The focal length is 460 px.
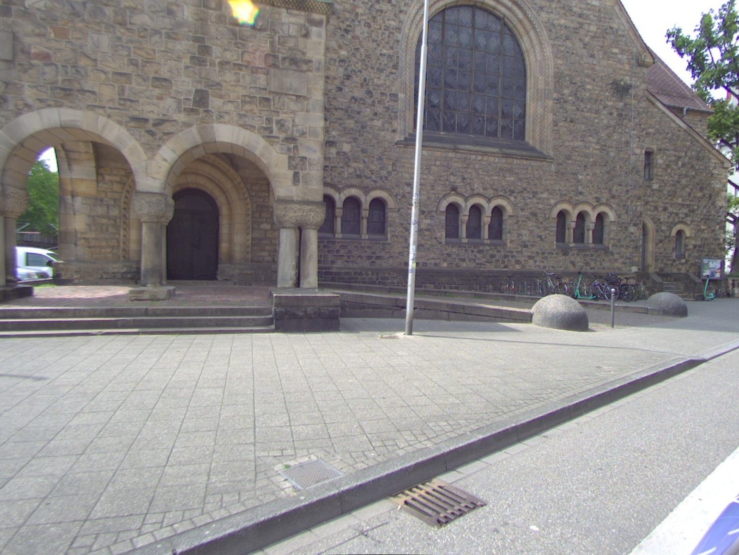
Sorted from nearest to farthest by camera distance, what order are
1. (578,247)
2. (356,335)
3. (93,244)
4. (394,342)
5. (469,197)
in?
1. (394,342)
2. (356,335)
3. (93,244)
4. (469,197)
5. (578,247)

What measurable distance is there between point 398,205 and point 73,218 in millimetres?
10740

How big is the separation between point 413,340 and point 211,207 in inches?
411

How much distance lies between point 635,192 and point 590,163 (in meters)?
2.68

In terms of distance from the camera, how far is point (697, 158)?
2290 centimetres

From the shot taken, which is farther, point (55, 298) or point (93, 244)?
point (93, 244)

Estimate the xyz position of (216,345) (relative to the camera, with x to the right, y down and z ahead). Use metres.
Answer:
(-2.31, 0.98, 6.98)

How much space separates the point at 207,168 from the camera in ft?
48.2

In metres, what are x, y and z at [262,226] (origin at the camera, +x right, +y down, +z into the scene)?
(-3.50, -1.60, 15.07)

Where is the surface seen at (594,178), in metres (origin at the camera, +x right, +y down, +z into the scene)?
(9.99, -4.20, 20.07)

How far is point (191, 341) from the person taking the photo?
7.14 meters

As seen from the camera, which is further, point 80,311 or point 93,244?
point 93,244

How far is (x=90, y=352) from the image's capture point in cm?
634

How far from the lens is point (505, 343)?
310 inches

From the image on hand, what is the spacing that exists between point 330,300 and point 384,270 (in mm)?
9437

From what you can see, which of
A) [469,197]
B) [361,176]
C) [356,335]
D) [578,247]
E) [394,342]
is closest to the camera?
[394,342]

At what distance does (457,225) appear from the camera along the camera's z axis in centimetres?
1903

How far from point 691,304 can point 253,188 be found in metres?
17.0

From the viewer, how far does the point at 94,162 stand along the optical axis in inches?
539

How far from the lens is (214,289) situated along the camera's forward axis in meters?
11.9

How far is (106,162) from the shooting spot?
1389cm

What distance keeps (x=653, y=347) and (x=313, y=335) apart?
613 cm
